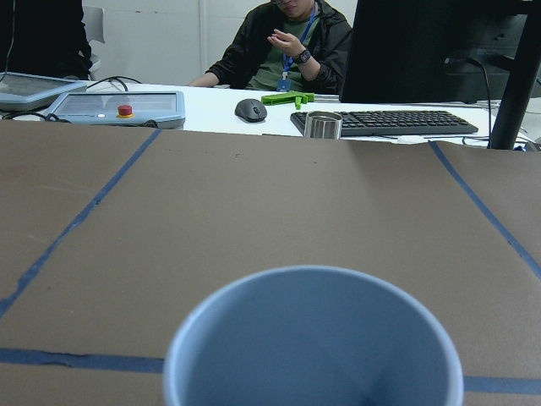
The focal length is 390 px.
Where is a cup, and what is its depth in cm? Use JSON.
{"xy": [303, 334], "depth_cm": 16.4}
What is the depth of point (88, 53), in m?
1.558
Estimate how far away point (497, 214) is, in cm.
40.7
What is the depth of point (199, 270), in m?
0.304
